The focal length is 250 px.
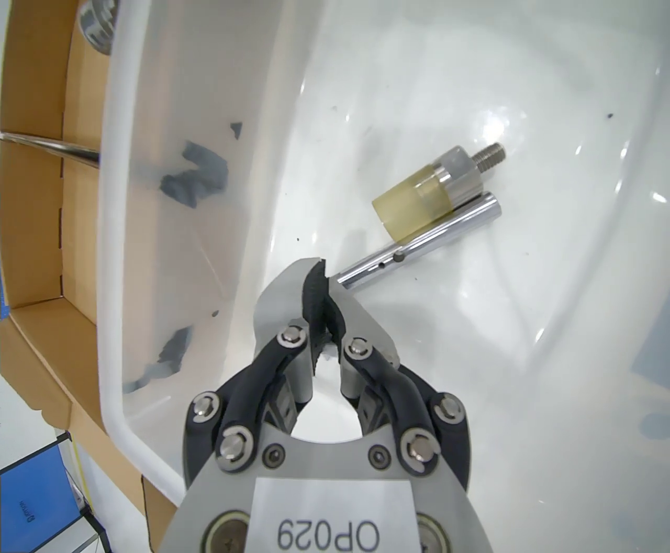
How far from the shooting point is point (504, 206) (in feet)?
0.40

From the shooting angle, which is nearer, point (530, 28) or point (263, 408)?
point (263, 408)

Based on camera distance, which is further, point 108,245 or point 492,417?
point 492,417

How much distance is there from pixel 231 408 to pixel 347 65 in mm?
179

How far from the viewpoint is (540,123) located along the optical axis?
0.359 feet

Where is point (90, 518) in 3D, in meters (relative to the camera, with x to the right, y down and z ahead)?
(-2.888, 2.904, 2.652)

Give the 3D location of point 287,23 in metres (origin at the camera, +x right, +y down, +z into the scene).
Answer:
(-0.024, -0.163, 0.148)

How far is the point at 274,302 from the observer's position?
10.5 cm

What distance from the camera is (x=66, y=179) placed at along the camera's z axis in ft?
0.95

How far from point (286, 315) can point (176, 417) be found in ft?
0.34

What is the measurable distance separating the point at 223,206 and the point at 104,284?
7.6 cm

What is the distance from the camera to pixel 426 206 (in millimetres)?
121

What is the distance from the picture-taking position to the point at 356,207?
0.15 metres

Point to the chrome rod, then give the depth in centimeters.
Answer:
[434,230], 12.7 centimeters

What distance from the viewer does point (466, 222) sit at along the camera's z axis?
0.398ft

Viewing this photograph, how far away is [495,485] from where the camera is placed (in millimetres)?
143

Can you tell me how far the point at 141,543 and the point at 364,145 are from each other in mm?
3874

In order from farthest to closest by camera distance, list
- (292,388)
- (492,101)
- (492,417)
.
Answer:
(492,417) → (492,101) → (292,388)
